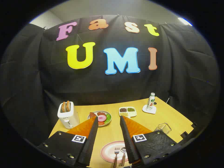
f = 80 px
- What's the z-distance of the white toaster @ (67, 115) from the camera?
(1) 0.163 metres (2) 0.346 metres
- 2
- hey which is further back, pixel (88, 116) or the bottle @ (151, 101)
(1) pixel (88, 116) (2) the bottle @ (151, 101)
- 2
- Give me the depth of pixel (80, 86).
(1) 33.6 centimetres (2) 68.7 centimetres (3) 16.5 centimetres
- 2
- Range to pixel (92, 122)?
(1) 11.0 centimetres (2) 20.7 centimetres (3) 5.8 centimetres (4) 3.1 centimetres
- 1
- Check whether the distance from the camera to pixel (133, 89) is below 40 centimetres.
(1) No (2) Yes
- 1
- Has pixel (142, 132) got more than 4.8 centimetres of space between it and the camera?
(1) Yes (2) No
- 1
